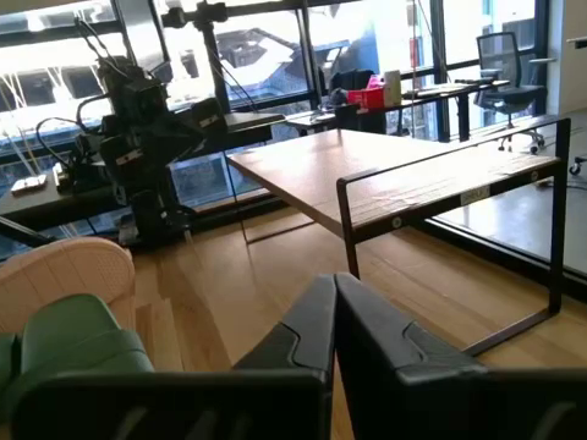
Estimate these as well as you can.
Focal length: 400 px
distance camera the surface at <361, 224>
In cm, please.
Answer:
24.9 centimeters
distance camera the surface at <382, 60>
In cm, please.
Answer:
356.1 centimeters
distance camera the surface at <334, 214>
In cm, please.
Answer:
27.2 centimeters
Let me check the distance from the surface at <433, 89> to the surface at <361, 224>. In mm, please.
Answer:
2889 millimeters
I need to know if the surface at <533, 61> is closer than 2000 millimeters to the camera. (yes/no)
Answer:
No
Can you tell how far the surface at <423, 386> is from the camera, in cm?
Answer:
4.9 centimeters
